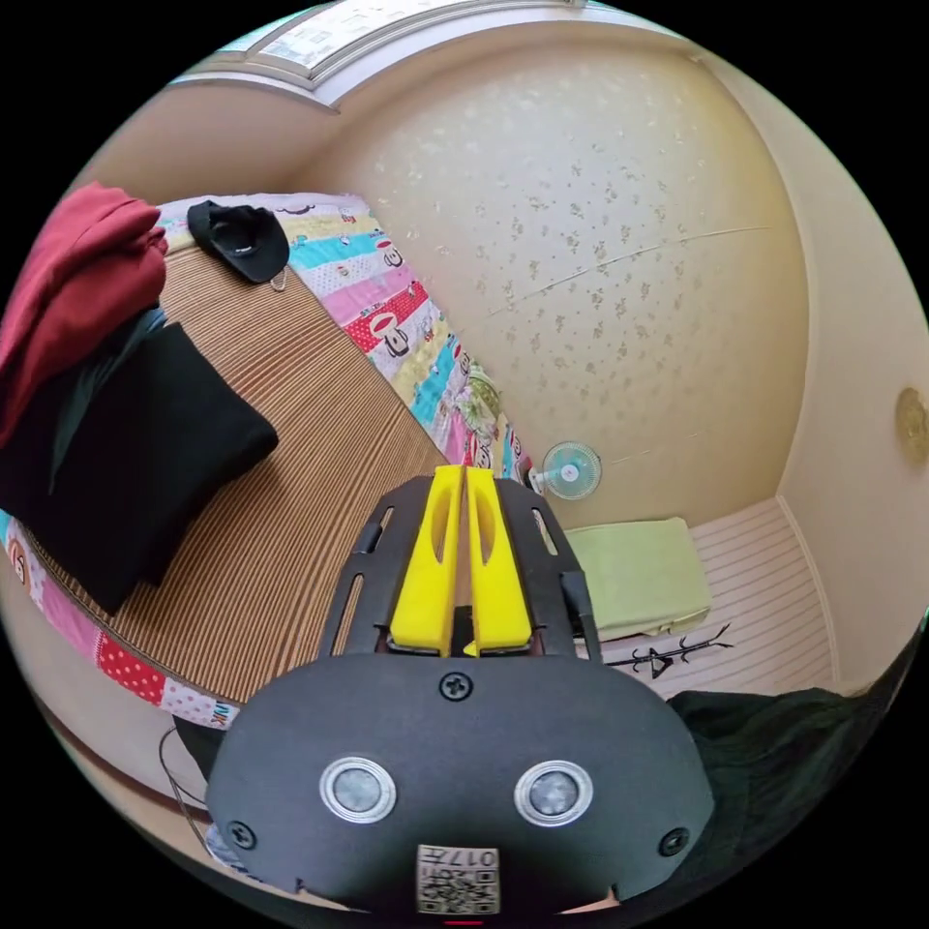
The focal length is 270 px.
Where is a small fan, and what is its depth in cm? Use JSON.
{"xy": [572, 469], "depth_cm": 157.3}
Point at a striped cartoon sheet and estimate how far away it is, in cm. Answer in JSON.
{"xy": [340, 250], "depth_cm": 73.6}
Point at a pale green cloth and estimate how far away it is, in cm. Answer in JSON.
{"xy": [644, 579], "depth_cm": 183.9}
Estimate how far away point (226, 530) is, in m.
0.32
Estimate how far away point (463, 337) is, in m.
1.42
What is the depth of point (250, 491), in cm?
37.6
